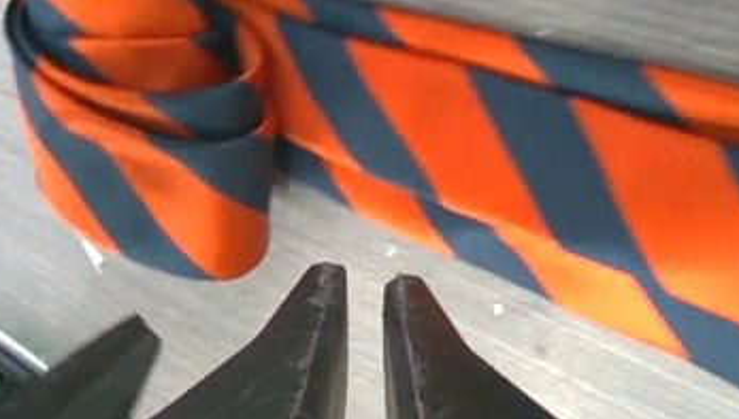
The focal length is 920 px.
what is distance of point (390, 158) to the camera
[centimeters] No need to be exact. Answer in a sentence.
From the viewpoint of this photo, point (390, 158) is 22 centimeters away.

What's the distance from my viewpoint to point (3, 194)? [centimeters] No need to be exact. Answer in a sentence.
In camera coordinates, point (3, 194) has a depth of 40 centimeters.

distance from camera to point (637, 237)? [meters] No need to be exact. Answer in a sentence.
The z-distance from the camera to point (637, 237) is 0.18 meters.

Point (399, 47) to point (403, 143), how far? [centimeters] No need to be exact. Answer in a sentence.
Measured point to point, point (399, 47) and point (403, 143) are 2 centimeters apart.

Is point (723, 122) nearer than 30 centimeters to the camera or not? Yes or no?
Yes.

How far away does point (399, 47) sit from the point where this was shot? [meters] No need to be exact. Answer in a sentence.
The range from the camera to point (399, 47) is 0.21 meters.

